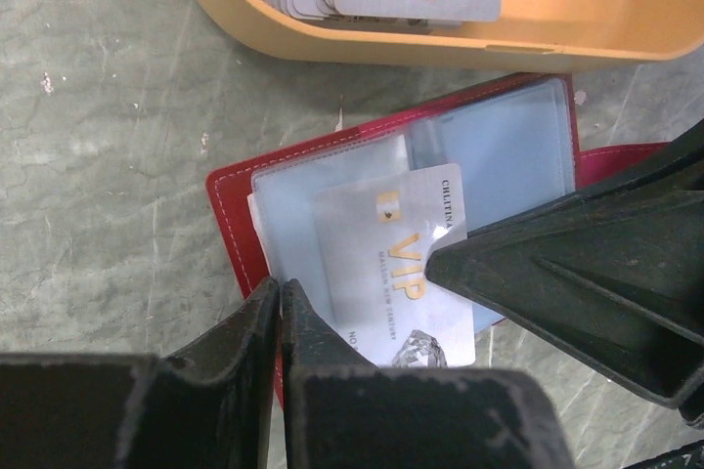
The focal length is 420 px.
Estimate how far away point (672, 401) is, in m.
0.121
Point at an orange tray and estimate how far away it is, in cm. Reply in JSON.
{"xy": [588, 31], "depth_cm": 17.2}
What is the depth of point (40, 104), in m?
0.122
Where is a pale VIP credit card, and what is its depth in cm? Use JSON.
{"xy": [392, 217], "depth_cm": 15.5}
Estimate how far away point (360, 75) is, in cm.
15.1
